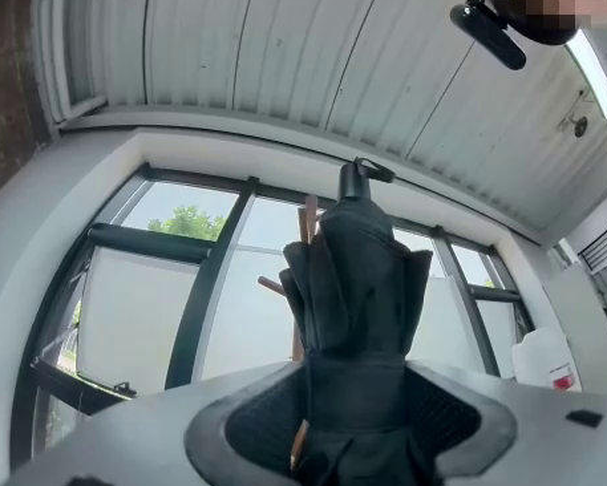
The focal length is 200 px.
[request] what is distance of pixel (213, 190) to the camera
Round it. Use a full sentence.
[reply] The distance from the camera to pixel (213, 190) is 59 inches.
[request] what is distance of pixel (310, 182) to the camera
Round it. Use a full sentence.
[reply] The distance from the camera to pixel (310, 182) is 58 inches.
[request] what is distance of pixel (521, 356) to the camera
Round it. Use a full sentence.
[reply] The distance from the camera to pixel (521, 356) is 17 inches.
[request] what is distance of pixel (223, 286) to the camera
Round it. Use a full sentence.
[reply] The distance from the camera to pixel (223, 286) is 40 inches.
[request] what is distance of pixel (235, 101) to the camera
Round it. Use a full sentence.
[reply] The distance from the camera to pixel (235, 101) is 53 inches.
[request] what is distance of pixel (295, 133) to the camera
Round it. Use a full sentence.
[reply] The distance from the camera to pixel (295, 133) is 52 inches.
